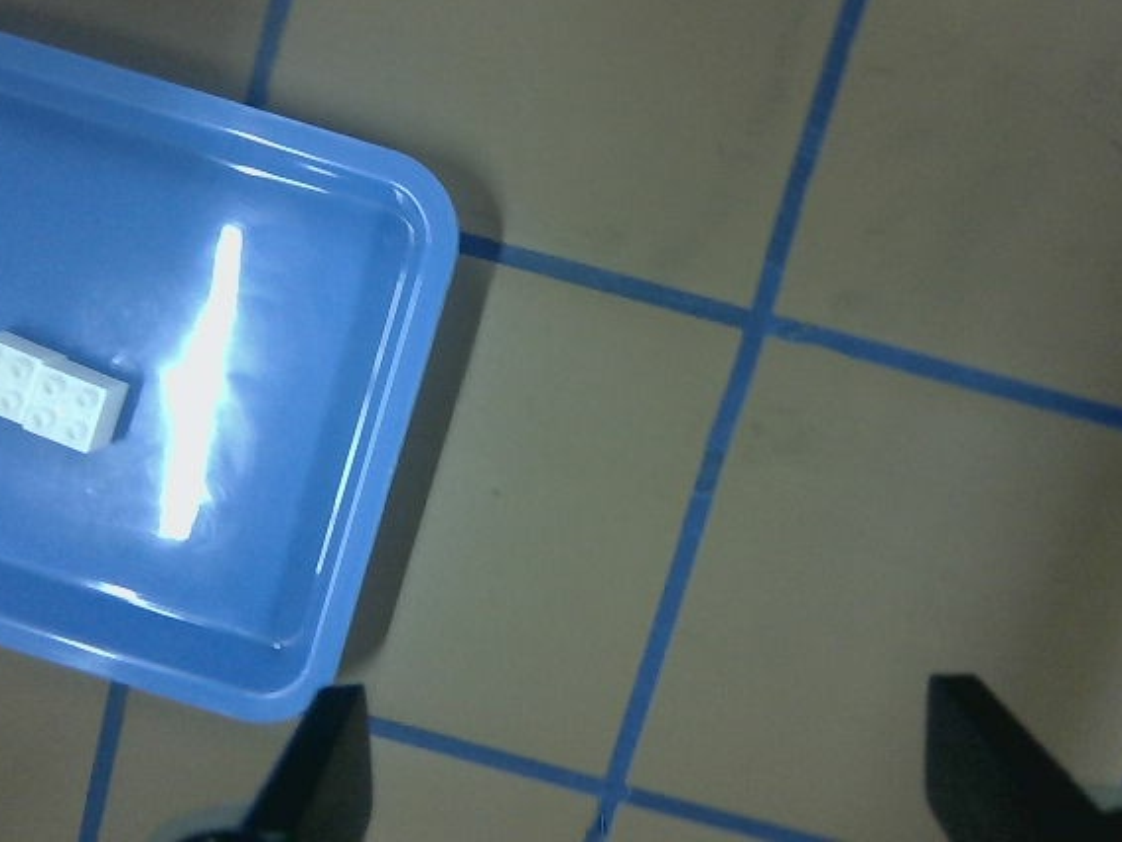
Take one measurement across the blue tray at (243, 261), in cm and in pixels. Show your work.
Real size ~ 26.3 cm
Edges: (47, 657), (209, 96)
Size in the image = sqrt((209 - 47)**2 + (657 - 96)**2) = 584 px
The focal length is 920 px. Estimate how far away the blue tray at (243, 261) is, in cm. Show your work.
Distance = focal length * real size / size in the image = 920 * 26.3 / 584 = 41.4 cm
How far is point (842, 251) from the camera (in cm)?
40.5
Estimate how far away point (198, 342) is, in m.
0.424
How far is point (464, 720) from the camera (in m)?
0.443
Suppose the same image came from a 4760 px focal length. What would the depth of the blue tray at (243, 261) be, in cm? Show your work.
Distance = focal length * real size / size in the image = 4760 * 26.3 / 584 = 214.4 cm
